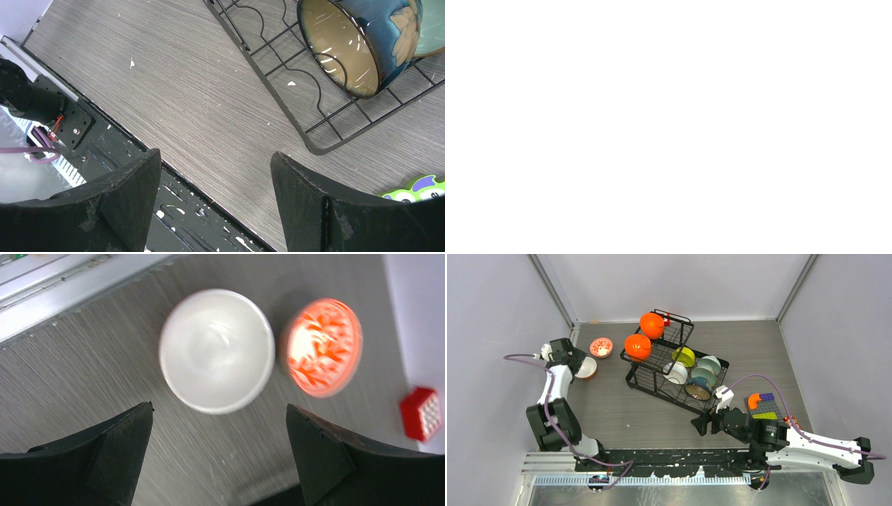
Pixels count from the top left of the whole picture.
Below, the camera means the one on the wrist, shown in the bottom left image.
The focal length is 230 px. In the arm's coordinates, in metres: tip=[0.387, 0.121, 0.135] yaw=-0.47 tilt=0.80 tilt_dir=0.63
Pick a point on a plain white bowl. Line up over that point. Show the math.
Plain white bowl: pixel (216, 350)
Where the gripper would land: (185, 387)
Offset right in the picture ≈ 0.049 m
Offset up in the picture ≈ 0.034 m
Picture right, in the arm's axes = (cos(yaw), sin(yaw)) = (cos(-0.47), sin(-0.47)) = (0.892, -0.453)
Picture up, in the arm's axes = (-sin(yaw), cos(yaw)) = (0.453, 0.892)
Move = offset right × picture right + offset up × picture up = 0.049 × (0.892, -0.453) + 0.034 × (0.453, 0.892) = (0.059, 0.008) m
Target = tip + move = (0.387, 0.121) + (0.059, 0.008) = (0.446, 0.129) m
Distance to move = √(0.059² + 0.008²) = 0.060 m
Lined up before the move (within 0.02 m)? 0.060 ≥ 0.02, so no
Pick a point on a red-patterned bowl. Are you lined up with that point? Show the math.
Red-patterned bowl: pixel (321, 348)
Where the gripper would land: (185, 387)
Offset right in the picture ≈ 0.203 m
Offset up in the picture ≈ 0.033 m
Picture right, in the arm's axes = (cos(yaw), sin(yaw)) = (cos(-0.47), sin(-0.47)) = (0.892, -0.453)
Picture up, in the arm's axes = (-sin(yaw), cos(yaw)) = (0.453, 0.892)
Move = offset right × picture right + offset up × picture up = 0.203 × (0.892, -0.453) + 0.033 × (0.453, 0.892) = (0.196, -0.063) m
Target = tip + move = (0.387, 0.121) + (0.196, -0.063) = (0.583, 0.058) m
Distance to move = √(0.196² + (-0.063)²) = 0.206 m
Lined up (within 0.02 m)? 0.206 ≥ 0.02, so no
